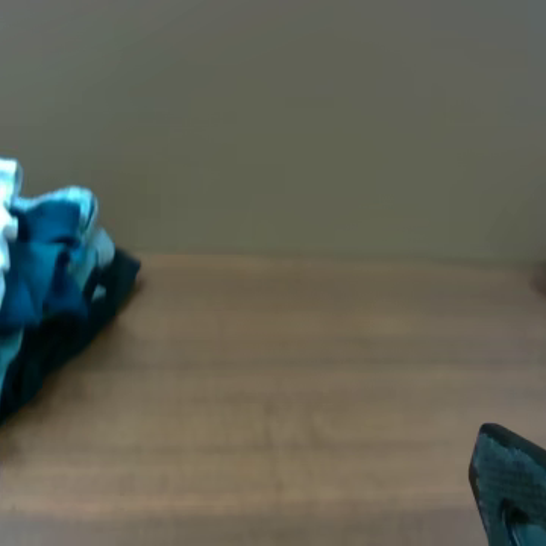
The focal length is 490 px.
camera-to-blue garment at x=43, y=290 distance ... 360 mm
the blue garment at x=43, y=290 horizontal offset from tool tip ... left: 141 mm
